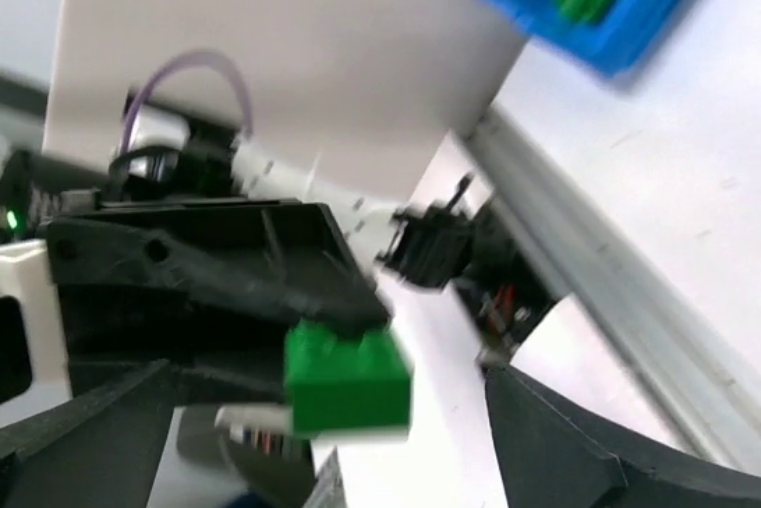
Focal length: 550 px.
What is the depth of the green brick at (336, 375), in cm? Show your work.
Actual size ≈ 3.2 cm
Edge pixels: (284, 381), (409, 369)
Size in the image = √((409 - 284)² + (381 - 369)²) = 126 px
Distance = focal length · actual size / size in the image = 550 · 3.2 / 126 = 14.0 cm
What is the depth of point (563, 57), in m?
0.62
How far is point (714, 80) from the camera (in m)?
0.44
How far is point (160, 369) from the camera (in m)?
0.14
